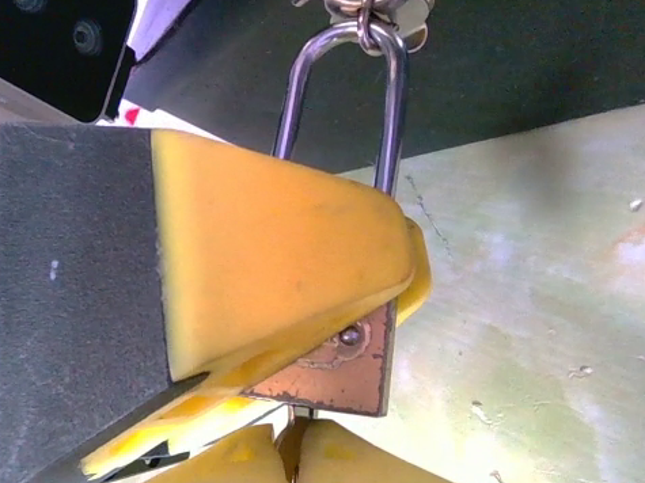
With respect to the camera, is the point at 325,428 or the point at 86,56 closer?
the point at 325,428

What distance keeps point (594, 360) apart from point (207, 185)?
86mm

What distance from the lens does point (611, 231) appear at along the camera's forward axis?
0.115m

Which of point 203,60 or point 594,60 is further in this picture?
point 203,60

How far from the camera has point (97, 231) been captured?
2.78 inches

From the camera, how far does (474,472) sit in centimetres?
12.0

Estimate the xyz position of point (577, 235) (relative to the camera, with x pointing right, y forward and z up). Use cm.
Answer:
(5.7, 12.1, 0.1)

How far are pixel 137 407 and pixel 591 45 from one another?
0.106m

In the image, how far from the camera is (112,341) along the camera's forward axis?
0.067 meters

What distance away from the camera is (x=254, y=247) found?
0.228 feet

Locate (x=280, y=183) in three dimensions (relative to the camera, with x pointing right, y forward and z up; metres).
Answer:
(-0.006, 0.074, 0.008)

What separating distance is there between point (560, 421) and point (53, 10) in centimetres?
14.3

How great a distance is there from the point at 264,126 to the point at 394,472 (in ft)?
0.422

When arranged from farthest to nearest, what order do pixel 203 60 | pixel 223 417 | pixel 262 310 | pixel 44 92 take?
1. pixel 203 60
2. pixel 44 92
3. pixel 223 417
4. pixel 262 310

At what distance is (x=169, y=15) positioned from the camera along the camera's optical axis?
0.137m

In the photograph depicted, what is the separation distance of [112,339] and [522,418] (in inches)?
3.53

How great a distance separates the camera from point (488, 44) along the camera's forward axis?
0.374 ft

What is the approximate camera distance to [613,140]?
123 mm

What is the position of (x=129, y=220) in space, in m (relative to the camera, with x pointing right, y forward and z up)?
(-0.026, 0.070, 0.003)

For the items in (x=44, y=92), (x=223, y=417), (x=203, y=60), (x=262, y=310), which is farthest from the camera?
(x=203, y=60)

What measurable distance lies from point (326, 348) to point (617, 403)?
60mm

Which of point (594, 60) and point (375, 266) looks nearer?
point (375, 266)

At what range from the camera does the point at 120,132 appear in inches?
2.89
